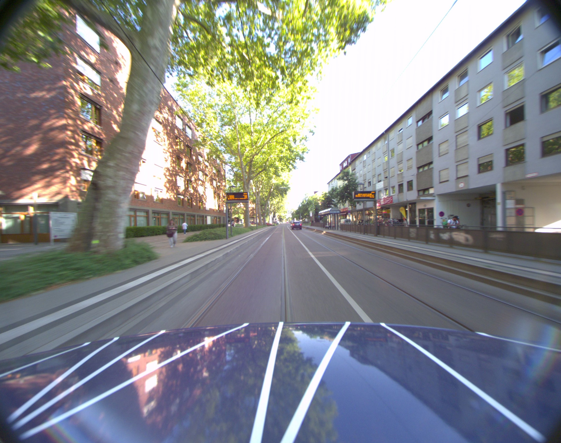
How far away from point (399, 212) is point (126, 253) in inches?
1282

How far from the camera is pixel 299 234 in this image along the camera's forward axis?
23.7m

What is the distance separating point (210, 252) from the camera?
354 inches

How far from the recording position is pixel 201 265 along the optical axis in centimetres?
624

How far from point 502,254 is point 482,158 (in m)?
14.6

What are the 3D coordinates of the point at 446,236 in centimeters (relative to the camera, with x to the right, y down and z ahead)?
(733, 55, 878)

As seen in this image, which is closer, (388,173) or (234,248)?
(234,248)

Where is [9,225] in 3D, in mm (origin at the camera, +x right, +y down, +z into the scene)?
(-24119, 142, 17446)

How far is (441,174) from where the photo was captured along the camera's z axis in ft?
66.5

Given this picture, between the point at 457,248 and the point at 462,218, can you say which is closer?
the point at 457,248

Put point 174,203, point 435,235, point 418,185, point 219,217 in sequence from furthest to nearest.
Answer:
point 219,217 → point 174,203 → point 418,185 → point 435,235

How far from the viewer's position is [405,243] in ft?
38.0

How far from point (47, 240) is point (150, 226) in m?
9.30

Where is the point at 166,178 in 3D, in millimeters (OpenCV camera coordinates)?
(-16257, -6372, 27806)

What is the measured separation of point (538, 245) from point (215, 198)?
49.0 metres

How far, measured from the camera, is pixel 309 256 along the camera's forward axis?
9128mm

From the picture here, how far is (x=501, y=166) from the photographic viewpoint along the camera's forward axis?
14.6m

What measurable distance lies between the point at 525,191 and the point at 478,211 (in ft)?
22.3

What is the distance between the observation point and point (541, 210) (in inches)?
579

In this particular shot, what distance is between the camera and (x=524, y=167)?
43.2 ft

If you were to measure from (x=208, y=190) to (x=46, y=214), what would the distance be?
29018 mm

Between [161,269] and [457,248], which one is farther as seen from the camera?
[457,248]

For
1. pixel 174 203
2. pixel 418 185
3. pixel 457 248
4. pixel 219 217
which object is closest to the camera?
pixel 457 248
